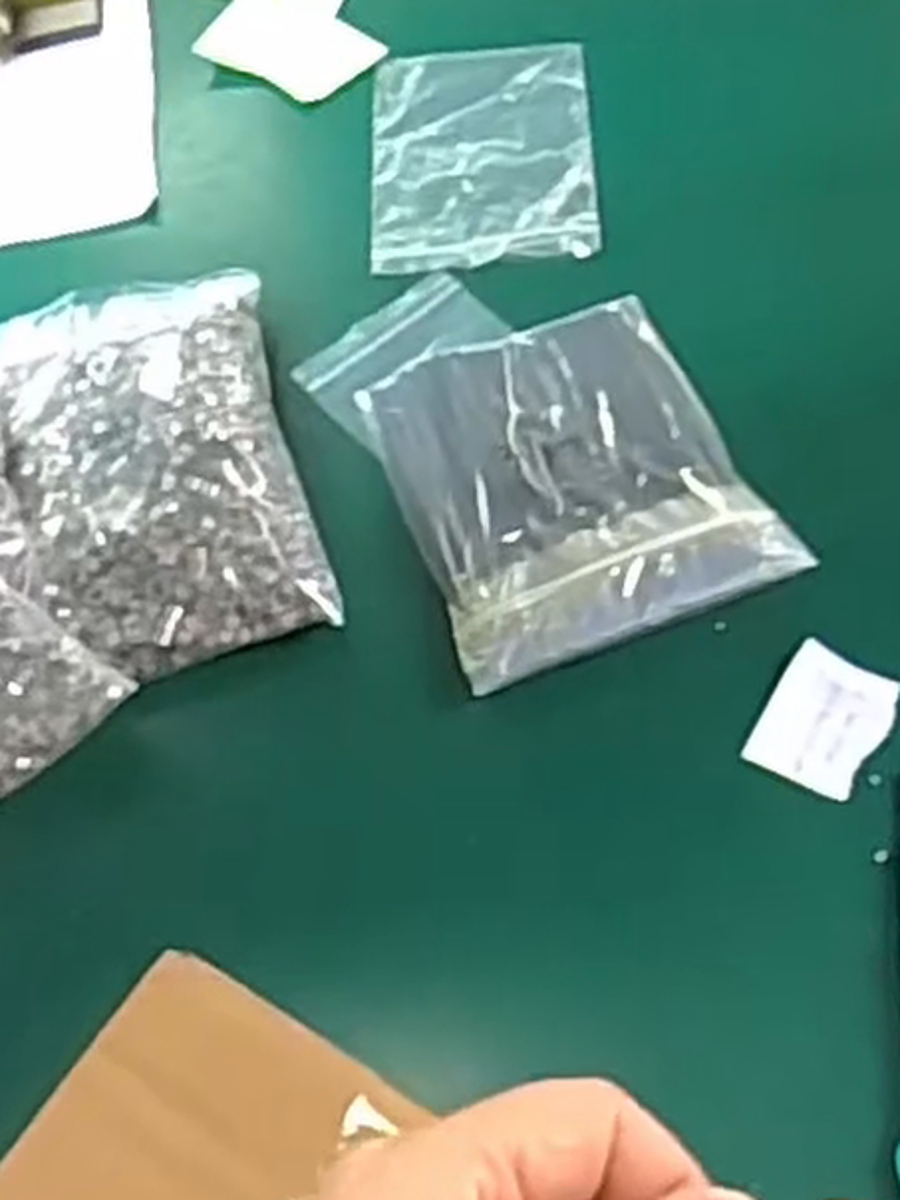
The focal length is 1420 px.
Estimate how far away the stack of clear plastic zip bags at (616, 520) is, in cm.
64.8
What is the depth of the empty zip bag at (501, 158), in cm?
78.9
